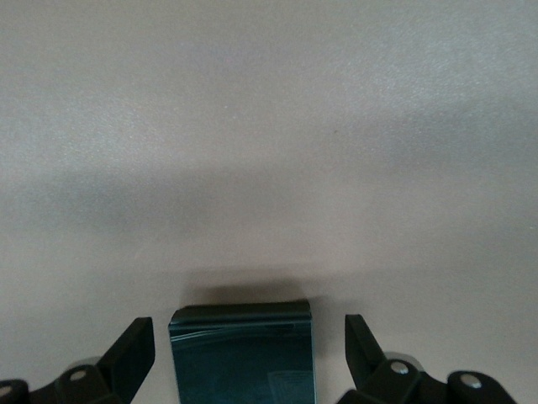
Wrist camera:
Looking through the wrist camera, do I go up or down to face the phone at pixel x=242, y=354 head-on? Head down to aim at the phone at pixel x=242, y=354.
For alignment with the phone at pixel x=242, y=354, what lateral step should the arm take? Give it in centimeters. Estimate: 0.3 cm to the left.
